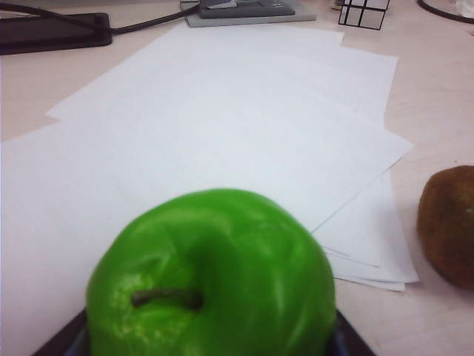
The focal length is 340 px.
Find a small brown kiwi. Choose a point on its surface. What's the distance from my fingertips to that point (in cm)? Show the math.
Where the fingertips would meet: at (210, 313), depth ≈ 9.5 cm
Small brown kiwi: at (445, 224), depth ≈ 17.2 cm
Forward = object depth − fingertip depth = 17.2 − 9.5 = 7.7 cm
Right of the fingertips ≈ 11.2 cm
Down from the fingertips ≈ -1.5 cm
Total distance = √(forward² + right² + down²) = √(7.7² + 11.2² + (-1.5)²) = 13.7 cm
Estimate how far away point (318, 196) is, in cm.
22.8
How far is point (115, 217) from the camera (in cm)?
20.7
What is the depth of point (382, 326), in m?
0.165
